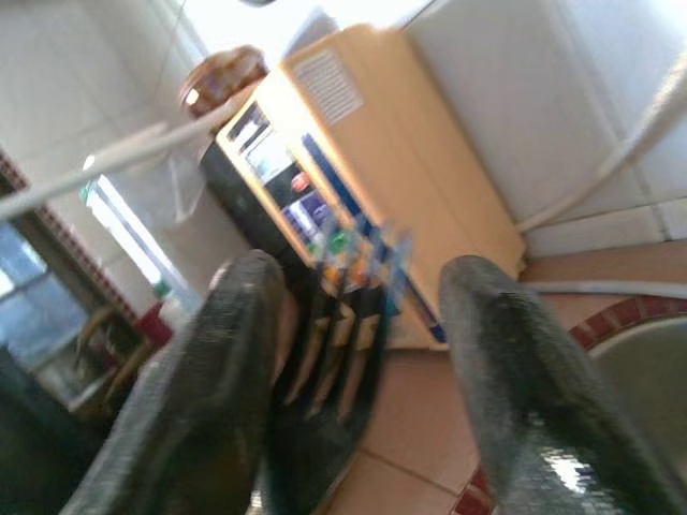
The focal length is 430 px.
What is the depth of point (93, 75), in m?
0.849
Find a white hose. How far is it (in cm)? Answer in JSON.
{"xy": [619, 165], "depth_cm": 34.6}
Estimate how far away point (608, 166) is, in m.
0.351
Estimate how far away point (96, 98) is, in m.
0.847
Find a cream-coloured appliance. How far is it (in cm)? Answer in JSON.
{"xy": [376, 181], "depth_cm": 33.6}
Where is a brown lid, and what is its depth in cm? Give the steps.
Position in the image: (220, 75)
Endpoints: (181, 104), (260, 50)
Size in the image = √((260 - 181)² + (104 - 50)²) = 96 px
True size ≈ 11.1 cm
Depth = focal length · true size / size in the image = 430 · 11.1 / 96 = 49.7 cm
